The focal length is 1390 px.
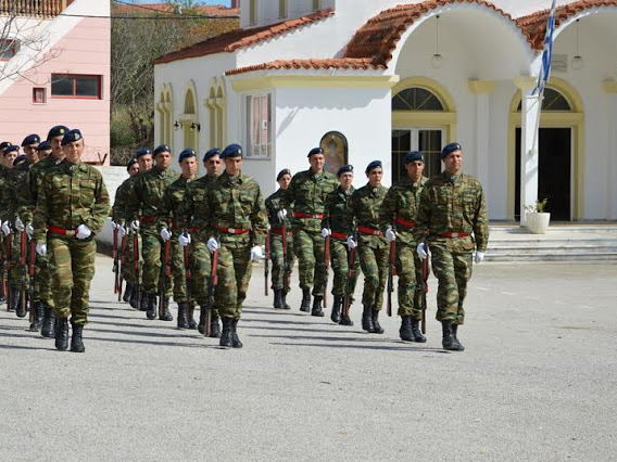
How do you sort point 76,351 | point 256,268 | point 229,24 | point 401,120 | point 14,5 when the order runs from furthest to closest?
point 229,24
point 14,5
point 401,120
point 256,268
point 76,351

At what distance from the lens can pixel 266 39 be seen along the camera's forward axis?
27196 mm

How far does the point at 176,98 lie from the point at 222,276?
2112cm

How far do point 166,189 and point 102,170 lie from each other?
84.6 ft

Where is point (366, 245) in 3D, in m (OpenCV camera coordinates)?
(0.64, 0.16, 15.34)

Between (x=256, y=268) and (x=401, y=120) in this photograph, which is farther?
(x=401, y=120)

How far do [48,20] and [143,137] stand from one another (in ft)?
40.6

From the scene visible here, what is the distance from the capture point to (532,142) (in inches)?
1067

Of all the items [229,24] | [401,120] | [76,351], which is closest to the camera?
[76,351]

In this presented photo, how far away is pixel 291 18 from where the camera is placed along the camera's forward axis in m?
31.0

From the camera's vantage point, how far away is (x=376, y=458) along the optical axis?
8.43 meters

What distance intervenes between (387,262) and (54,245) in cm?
398

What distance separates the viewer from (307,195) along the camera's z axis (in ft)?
56.7

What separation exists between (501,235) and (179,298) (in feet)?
38.8

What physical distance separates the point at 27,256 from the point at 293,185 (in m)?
3.49

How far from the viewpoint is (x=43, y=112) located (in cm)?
4816

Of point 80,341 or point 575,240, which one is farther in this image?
point 575,240

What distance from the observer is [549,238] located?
1032 inches

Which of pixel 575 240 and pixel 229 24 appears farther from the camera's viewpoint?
pixel 229 24

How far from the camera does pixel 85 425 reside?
9.20 metres

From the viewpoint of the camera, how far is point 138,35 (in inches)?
2485

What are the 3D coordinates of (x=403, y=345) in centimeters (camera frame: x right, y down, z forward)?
(94, 113, 1376)

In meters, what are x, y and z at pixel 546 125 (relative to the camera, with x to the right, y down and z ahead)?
(5.06, -2.25, 29.60)
